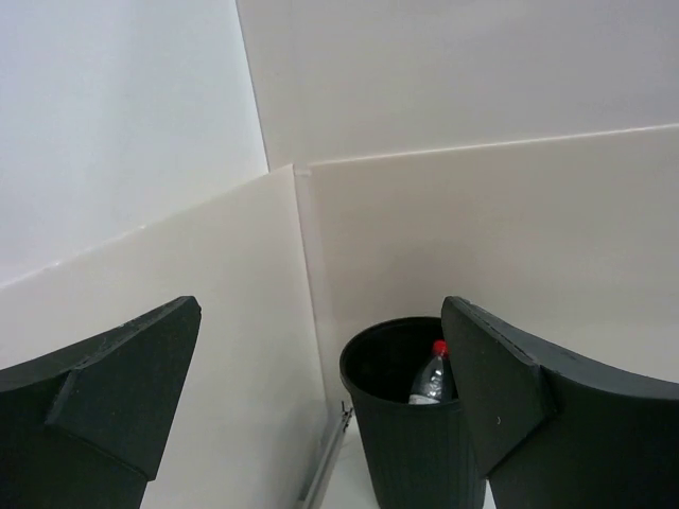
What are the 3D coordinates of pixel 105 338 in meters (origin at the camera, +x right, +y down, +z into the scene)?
(-0.057, 0.019, 0.099)

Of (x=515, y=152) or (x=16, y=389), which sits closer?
(x=16, y=389)

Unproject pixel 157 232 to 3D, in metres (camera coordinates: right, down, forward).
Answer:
(-0.193, -0.029, 0.432)

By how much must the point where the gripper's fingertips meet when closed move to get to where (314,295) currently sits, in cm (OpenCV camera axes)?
(-5.2, 5.7, 72.7)

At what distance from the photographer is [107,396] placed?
0.09 metres

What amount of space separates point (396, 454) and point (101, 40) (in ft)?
1.99

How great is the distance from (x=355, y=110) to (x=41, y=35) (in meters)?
0.48

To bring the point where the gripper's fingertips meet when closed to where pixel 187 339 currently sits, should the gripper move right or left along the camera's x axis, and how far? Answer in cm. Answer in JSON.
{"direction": "left", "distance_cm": 4.5}

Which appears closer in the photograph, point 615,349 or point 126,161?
point 126,161

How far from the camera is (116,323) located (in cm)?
37.8

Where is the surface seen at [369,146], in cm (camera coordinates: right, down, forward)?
(5.0, -20.7, 75.7)

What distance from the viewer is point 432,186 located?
2.393 feet

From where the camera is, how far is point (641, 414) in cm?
5.4

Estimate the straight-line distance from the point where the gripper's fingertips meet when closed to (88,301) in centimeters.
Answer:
29.2

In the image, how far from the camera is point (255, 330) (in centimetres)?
63.5

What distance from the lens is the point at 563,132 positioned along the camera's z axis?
2.181 ft

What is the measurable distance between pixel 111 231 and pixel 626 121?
737 millimetres

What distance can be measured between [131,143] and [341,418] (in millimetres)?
740

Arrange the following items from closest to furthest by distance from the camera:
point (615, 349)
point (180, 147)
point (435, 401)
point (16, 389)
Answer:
point (16, 389) < point (180, 147) < point (435, 401) < point (615, 349)

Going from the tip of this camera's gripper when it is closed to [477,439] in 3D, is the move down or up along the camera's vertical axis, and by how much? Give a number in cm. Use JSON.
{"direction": "down", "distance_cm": 3.4}

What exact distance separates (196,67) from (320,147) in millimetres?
266

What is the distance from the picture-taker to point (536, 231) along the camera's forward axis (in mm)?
704

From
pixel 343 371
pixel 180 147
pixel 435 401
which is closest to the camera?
pixel 180 147

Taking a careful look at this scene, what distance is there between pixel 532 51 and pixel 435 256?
0.36 metres

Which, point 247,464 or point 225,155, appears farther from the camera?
point 225,155

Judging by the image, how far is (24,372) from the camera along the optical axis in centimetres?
7.7

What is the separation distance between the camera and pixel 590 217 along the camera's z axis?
67.3 centimetres
